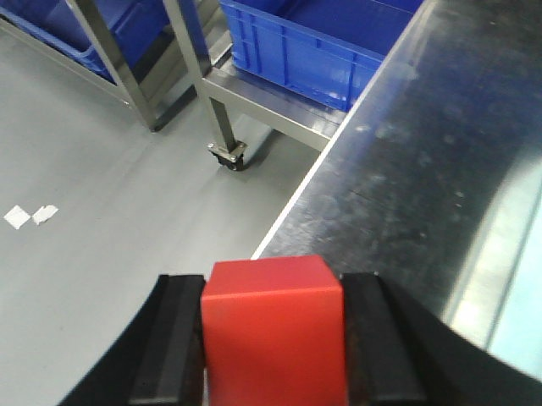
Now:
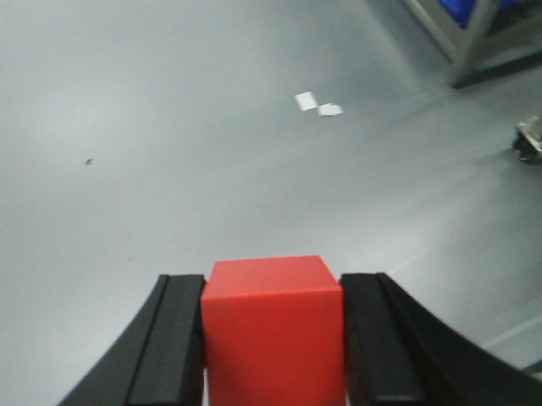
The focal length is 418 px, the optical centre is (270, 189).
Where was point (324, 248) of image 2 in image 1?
hidden
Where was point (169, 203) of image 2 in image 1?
[69, 254]
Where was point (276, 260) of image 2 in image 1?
moved
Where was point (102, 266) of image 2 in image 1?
[5, 337]
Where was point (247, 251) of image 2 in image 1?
hidden
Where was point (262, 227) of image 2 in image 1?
[170, 258]
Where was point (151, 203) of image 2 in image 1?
[49, 258]
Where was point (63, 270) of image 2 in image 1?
out of view
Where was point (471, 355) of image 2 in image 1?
on the gripper
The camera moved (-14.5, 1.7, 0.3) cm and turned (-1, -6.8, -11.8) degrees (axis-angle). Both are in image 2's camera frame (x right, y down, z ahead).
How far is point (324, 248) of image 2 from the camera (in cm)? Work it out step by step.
Same point in image 1: hidden, so can't triangulate
Depth by eye ≈ 113.0 cm
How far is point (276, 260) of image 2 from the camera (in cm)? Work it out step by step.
Same point in image 1: it moved, so can't triangulate
Depth by eye ≈ 13.9 cm
